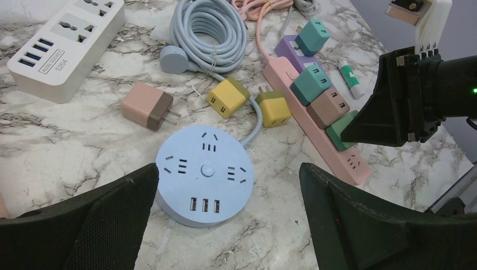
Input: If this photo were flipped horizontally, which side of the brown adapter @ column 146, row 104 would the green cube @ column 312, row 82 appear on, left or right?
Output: Left
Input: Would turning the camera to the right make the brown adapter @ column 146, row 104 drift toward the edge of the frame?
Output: Yes
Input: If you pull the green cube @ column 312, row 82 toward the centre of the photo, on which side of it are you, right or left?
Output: Left
